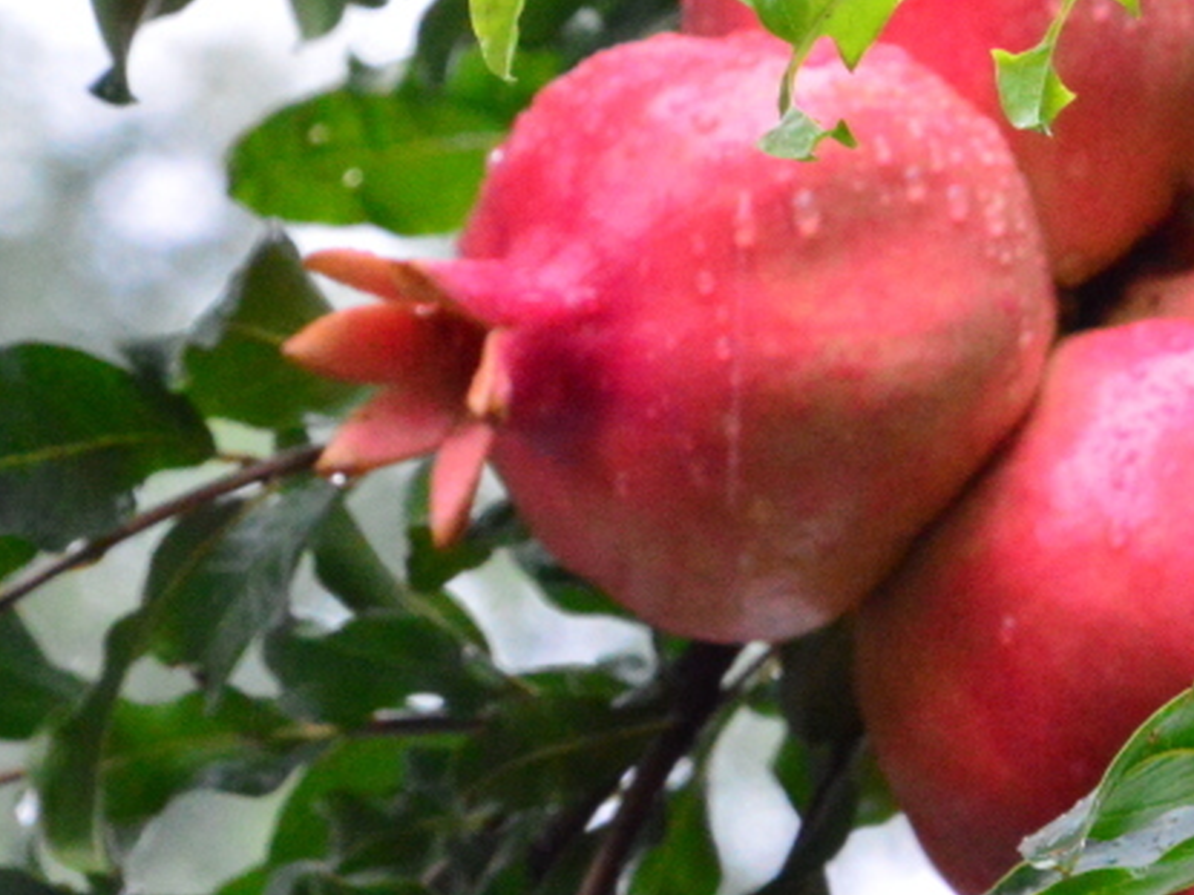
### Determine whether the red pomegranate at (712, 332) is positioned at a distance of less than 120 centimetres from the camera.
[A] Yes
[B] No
[A] Yes

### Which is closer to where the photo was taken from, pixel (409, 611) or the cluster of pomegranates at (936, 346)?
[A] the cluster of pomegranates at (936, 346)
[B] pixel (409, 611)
[A] the cluster of pomegranates at (936, 346)

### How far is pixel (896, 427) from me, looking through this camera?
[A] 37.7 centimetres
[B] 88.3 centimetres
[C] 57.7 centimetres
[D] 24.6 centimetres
[C] 57.7 centimetres

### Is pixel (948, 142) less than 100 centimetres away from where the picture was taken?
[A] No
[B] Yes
[B] Yes

